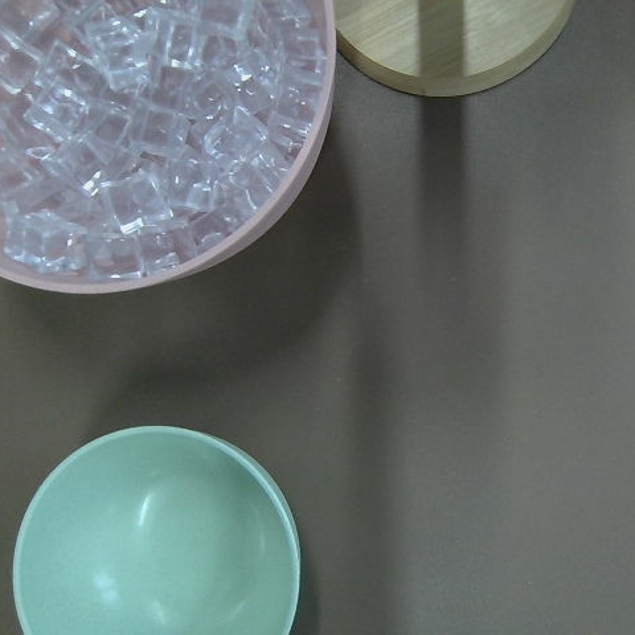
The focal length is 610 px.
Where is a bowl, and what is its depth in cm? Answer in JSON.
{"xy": [158, 532], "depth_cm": 34.3}
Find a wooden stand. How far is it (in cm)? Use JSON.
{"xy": [422, 46], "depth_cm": 33.0}
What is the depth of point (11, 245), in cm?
26.8
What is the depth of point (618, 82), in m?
0.34
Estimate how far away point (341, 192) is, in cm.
34.3
